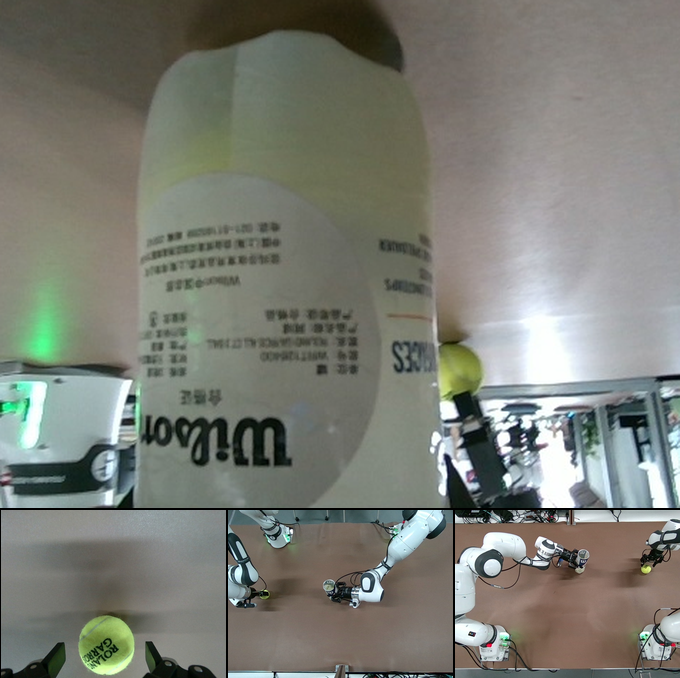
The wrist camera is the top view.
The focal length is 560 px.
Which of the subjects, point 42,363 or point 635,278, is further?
point 42,363

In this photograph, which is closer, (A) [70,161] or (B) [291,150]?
(B) [291,150]

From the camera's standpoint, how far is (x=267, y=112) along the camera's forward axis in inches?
4.42

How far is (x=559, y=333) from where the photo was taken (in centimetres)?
55.7

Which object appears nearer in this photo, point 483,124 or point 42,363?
point 483,124

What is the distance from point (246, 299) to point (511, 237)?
196 millimetres

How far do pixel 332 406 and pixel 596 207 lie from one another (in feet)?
0.60

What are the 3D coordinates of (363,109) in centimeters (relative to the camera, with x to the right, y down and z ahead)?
(0.5, -3.0, 11.8)

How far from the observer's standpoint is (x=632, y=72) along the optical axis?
0.15m

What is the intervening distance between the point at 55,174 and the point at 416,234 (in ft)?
0.45

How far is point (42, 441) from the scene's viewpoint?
64.4 cm

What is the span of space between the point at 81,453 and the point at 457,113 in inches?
26.43

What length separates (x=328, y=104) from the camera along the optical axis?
11.4 centimetres

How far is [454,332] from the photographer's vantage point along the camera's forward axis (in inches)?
20.76

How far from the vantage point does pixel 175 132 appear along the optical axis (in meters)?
0.12

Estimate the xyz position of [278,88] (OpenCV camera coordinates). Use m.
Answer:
(-0.012, -0.033, 0.114)

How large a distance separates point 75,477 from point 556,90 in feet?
2.29

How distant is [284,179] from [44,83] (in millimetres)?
81

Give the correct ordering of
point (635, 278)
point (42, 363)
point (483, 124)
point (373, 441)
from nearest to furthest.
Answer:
1. point (373, 441)
2. point (483, 124)
3. point (635, 278)
4. point (42, 363)

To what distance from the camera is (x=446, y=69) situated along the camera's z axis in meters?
0.15

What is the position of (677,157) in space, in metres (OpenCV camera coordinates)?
(0.120, -0.034, 0.196)

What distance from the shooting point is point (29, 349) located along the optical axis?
1.763 feet

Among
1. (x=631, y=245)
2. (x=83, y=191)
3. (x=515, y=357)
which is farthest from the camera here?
(x=515, y=357)
